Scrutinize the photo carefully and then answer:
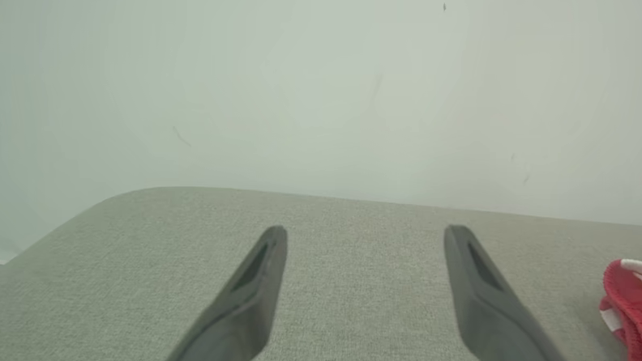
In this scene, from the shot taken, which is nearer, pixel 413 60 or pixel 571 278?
pixel 571 278

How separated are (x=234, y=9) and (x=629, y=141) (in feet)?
2.17

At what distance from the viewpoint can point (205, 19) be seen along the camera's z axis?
0.63m

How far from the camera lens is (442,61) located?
0.60 metres

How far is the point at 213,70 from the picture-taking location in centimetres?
65.1

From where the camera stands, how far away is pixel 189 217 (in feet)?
1.44

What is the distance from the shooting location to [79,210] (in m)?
0.76

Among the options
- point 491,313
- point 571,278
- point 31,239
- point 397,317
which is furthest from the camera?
point 31,239

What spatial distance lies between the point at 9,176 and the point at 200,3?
48.4 cm

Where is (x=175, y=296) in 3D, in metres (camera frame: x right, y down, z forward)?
(-0.113, 0.091, 0.307)

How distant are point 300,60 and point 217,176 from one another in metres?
0.24

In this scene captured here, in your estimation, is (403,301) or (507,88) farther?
(507,88)

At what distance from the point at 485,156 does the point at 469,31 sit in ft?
0.64

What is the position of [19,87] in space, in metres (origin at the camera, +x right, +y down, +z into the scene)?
(-0.499, -0.154, 0.699)

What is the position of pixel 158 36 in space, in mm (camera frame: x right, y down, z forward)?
(-247, -220, 647)

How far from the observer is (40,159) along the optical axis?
73.4 cm

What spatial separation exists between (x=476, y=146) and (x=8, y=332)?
2.027ft

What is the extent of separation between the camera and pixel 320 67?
62.9 centimetres

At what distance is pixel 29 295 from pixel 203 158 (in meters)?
0.40

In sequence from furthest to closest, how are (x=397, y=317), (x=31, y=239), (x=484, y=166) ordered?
(x=31, y=239), (x=484, y=166), (x=397, y=317)

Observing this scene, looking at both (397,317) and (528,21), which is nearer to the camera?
(397,317)

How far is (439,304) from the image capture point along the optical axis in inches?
11.51

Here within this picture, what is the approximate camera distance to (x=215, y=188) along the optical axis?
53.0cm
